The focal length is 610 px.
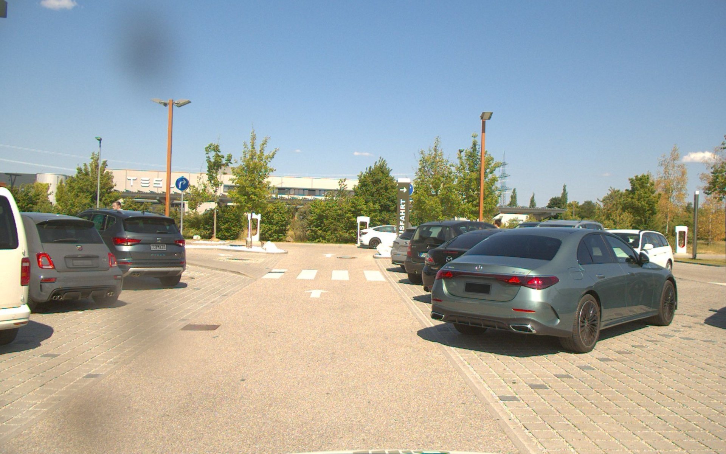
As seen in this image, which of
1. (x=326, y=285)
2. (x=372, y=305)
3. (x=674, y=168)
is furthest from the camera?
(x=674, y=168)

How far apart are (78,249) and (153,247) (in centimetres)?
311

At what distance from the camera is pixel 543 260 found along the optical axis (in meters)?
7.38

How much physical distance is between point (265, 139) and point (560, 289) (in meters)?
22.1

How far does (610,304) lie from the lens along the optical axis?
798cm

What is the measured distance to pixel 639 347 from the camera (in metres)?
7.81

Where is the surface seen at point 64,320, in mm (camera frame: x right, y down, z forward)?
(-4563, 1383, 9153)

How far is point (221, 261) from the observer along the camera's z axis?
21794 mm

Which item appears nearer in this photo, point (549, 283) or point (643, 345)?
point (549, 283)

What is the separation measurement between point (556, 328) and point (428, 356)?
1.49m

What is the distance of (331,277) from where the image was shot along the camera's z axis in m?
17.3

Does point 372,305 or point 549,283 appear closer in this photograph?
point 549,283

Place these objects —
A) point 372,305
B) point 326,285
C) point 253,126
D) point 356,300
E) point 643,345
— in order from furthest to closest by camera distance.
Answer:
point 253,126 > point 326,285 > point 356,300 > point 372,305 > point 643,345

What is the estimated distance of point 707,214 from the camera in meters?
57.3

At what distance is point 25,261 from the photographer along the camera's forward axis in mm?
6847

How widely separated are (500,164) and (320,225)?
17271 mm

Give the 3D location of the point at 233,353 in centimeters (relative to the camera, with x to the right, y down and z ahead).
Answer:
(-158, 145, 714)

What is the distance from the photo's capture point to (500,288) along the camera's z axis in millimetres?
7289

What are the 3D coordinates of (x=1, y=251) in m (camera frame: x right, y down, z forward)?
(-3.96, 0.29, 6.57)

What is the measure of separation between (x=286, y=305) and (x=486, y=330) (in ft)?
13.8

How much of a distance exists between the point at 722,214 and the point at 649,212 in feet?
51.9

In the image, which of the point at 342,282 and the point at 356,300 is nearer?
the point at 356,300

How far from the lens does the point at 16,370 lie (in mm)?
6149
